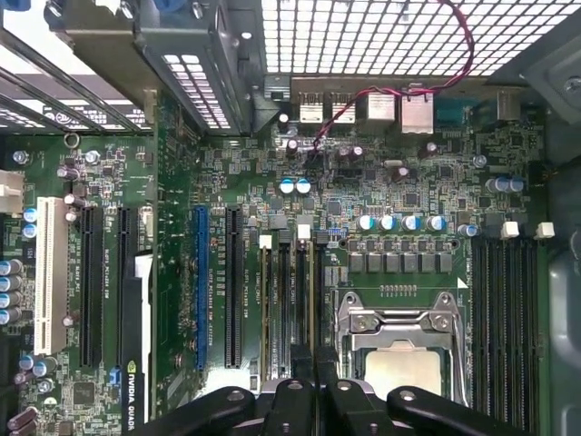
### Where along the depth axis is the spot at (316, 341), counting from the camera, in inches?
Around 8.1 in

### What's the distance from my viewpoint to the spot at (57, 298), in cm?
Around 19.7 cm

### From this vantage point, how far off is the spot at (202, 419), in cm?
Around 9.3 cm

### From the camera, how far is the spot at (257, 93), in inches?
Around 7.7 in

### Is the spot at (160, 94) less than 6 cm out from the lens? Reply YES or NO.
NO

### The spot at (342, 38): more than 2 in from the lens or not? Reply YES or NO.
YES

